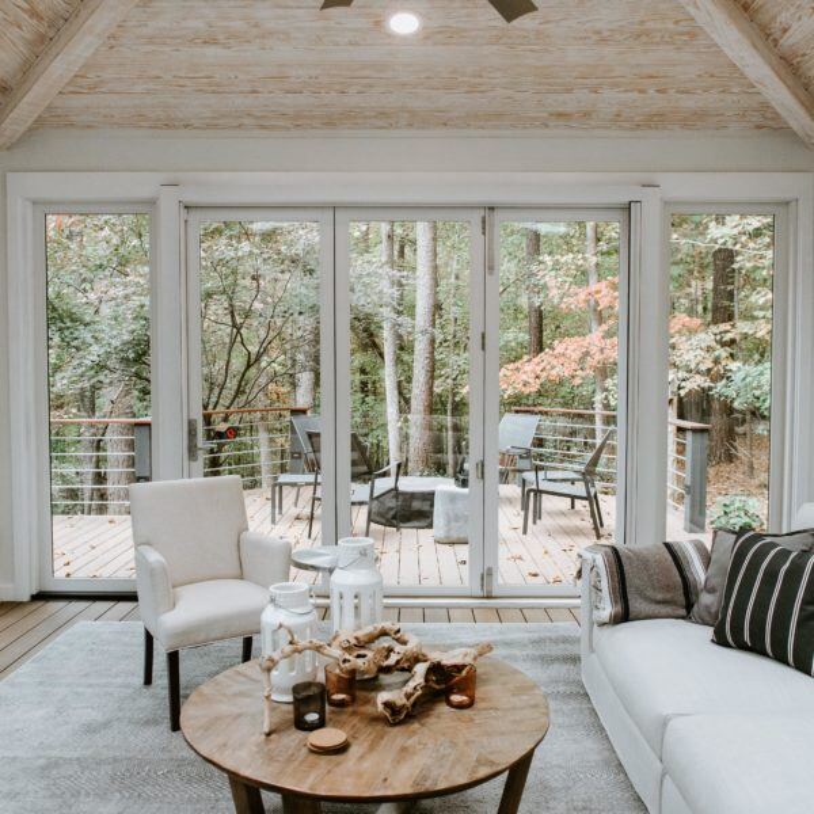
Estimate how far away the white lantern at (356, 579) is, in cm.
235.5
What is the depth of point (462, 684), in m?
2.088
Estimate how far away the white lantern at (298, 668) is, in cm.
215.0
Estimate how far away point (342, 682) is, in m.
2.084
